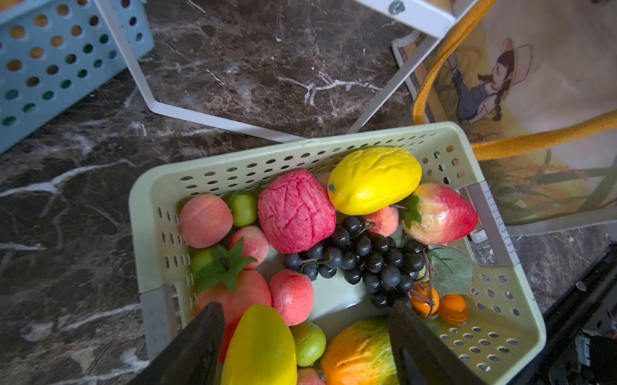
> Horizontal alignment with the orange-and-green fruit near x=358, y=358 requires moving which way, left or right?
right
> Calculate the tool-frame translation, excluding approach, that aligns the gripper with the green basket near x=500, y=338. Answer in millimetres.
right 187mm; down 121mm
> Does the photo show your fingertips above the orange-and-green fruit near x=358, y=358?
yep
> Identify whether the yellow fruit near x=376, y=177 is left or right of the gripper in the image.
right
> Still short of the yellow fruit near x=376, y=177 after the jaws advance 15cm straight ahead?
nope
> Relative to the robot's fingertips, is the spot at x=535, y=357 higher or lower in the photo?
lower
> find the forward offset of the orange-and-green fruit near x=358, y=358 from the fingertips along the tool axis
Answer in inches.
approx. 1.5in
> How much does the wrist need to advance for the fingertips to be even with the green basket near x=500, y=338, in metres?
approx. 0.061m
